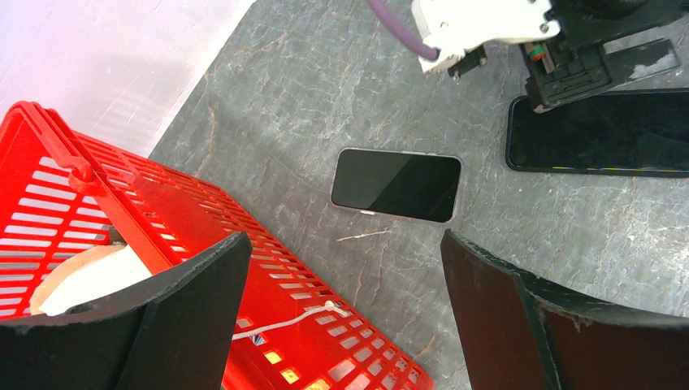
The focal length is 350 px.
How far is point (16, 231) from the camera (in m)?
0.356
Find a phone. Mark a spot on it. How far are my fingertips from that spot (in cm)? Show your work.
Where the fingertips would meet: at (345, 239), depth ≈ 14.9 cm
Phone: at (396, 183), depth ≈ 39.3 cm
Ahead = object depth − fingertip depth = 39.3 − 14.9 = 24.4 cm
Right of the fingertips ≈ 5.3 cm
Down from the fingertips ≈ -3.3 cm
Distance = √(ahead² + right² + down²) = √(24.4² + 5.3² + (-3.3)²) = 25.2 cm
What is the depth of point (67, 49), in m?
0.446
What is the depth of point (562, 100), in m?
0.221
